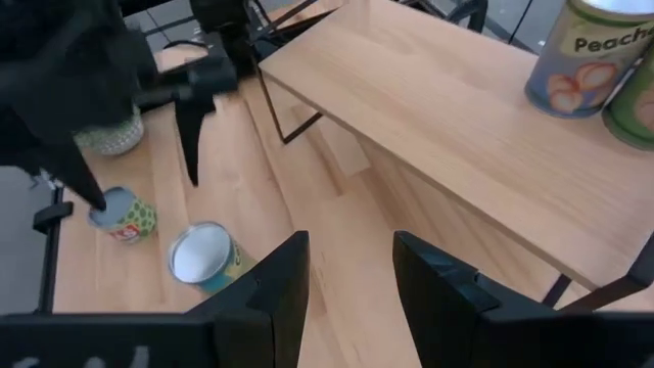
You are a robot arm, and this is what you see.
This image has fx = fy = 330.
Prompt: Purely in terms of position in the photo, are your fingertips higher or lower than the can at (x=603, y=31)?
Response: lower

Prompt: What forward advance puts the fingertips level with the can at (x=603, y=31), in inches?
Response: ~6.3in

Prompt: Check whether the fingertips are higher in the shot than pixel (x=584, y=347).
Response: yes

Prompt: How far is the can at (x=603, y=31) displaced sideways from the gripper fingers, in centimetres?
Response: 18.5cm right

